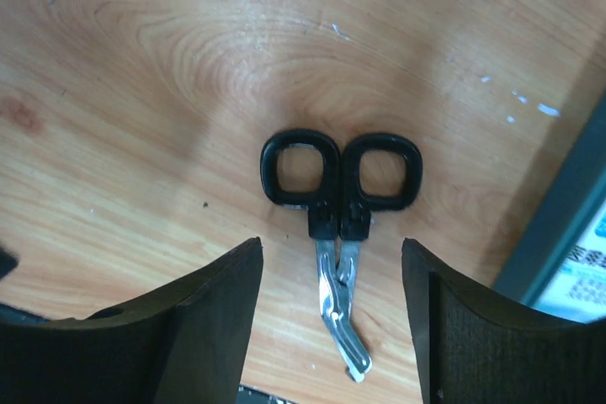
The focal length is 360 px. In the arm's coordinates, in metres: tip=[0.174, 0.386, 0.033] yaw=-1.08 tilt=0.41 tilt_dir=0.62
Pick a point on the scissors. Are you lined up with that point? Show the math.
Scissors: at (337, 205)
Where the gripper would land: (333, 236)
Error right in the picture ≈ 0.003 m
Error up in the picture ≈ 0.016 m
Picture right, in the arm's axes = (cos(yaw), sin(yaw)) = (cos(-1.08), sin(-1.08)) = (0.471, -0.882)
Picture up, in the arm's axes = (-sin(yaw), cos(yaw)) = (0.882, 0.471)
Move = error right × picture right + error up × picture up = 0.003 × (0.471, -0.882) + 0.016 × (0.882, 0.471) = (0.016, 0.005) m
Target = tip + move = (0.174, 0.386) + (0.016, 0.005) = (0.190, 0.391) m
Length of the move = √(0.016² + 0.005²) = 0.017 m
Lined up (within 0.02 m)? 0.017 < 0.02, so yes
